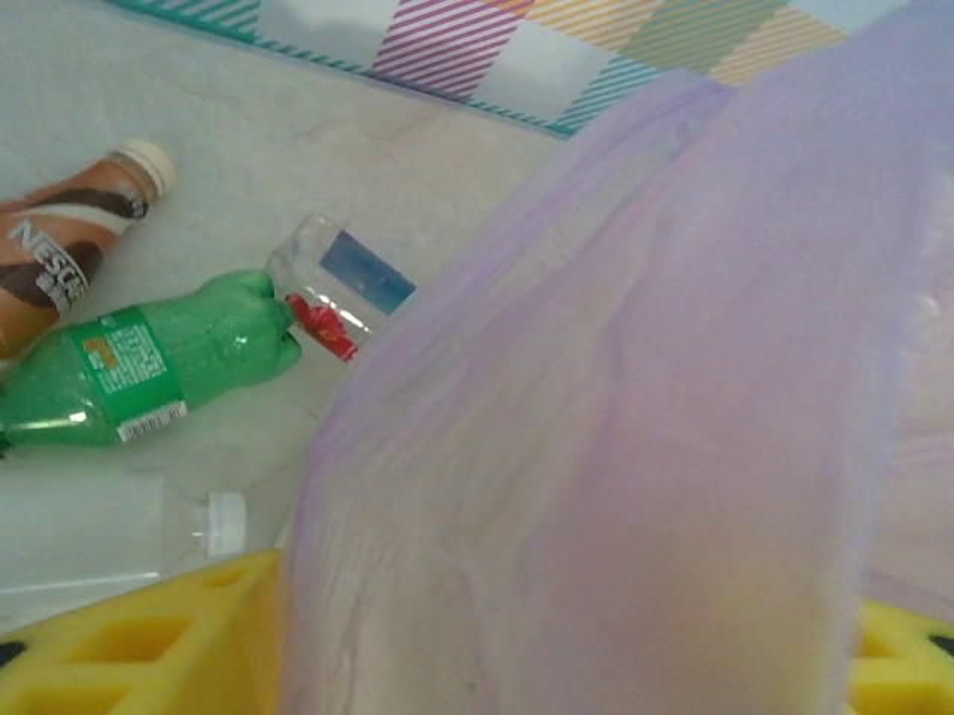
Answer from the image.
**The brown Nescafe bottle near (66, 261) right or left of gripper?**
left

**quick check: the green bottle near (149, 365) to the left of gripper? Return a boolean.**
True

